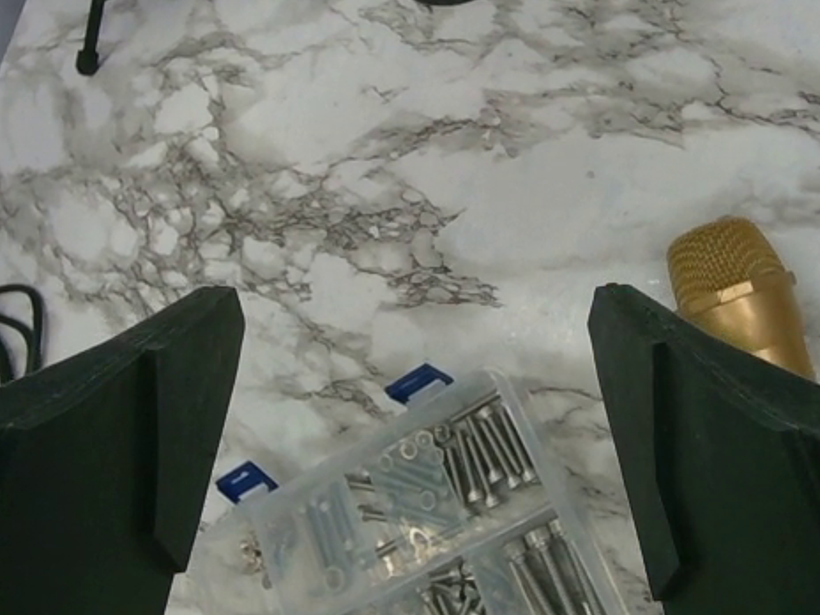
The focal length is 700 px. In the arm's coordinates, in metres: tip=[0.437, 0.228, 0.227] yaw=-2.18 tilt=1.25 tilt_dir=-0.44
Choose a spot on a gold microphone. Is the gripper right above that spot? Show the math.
Gold microphone: at (730, 280)
Going straight down, the gripper lands at: (627, 386)
Offset right in the image: about 0.054 m
Offset up in the image: about 0.034 m
Image right, in the arm's axes = (cos(yaw), sin(yaw)) = (cos(-2.18), sin(-2.18)) = (-0.572, -0.820)
Image up, in the arm's axes = (-sin(yaw), cos(yaw)) = (0.820, -0.572)
Move = offset right * image right + offset up * image up = 0.054 * (-0.572, -0.820) + 0.034 * (0.820, -0.572) = (-0.003, -0.064) m
Target = tip + move = (0.437, 0.228) + (-0.003, -0.064) = (0.434, 0.164) m
Length of the move = sqrt((-0.003)^2 + (-0.064)^2) = 0.064 m
Lined up (within 0.02 m)? 0.064 >= 0.02, so no
